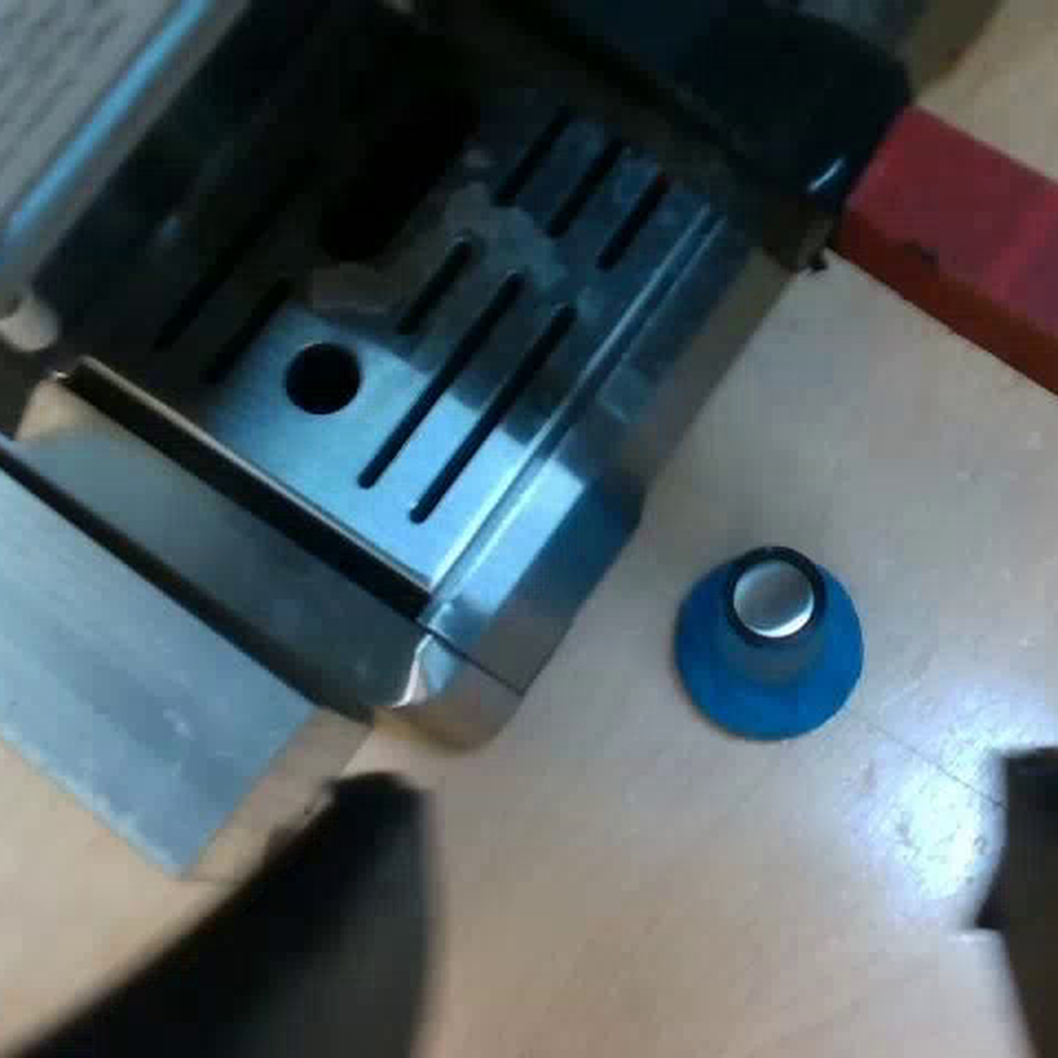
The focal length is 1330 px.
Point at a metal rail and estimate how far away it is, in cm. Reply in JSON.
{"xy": [84, 706], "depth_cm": 32.7}
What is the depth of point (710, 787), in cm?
36.4
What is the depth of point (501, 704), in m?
0.350
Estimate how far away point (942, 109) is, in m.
0.404
